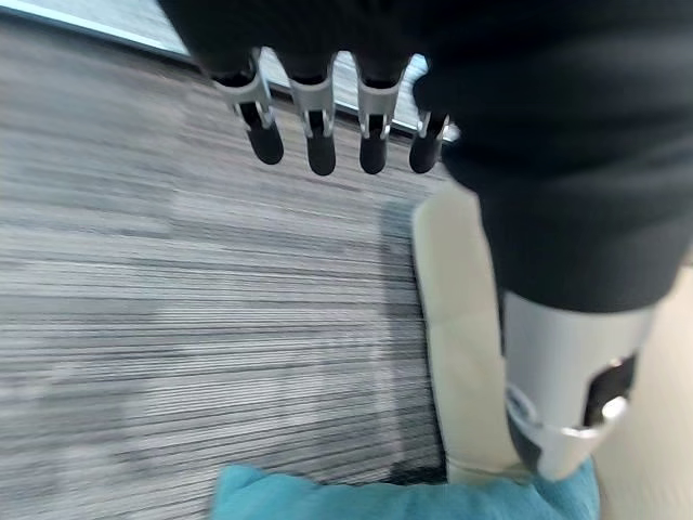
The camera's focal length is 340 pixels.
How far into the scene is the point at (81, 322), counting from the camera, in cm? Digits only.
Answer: 40.8
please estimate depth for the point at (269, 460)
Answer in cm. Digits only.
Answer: 44.9
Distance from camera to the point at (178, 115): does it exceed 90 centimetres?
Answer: No.
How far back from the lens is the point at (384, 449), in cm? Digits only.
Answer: 54.0
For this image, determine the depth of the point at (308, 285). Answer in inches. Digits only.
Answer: 22.9
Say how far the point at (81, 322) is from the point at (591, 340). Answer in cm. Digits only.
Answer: 50.7
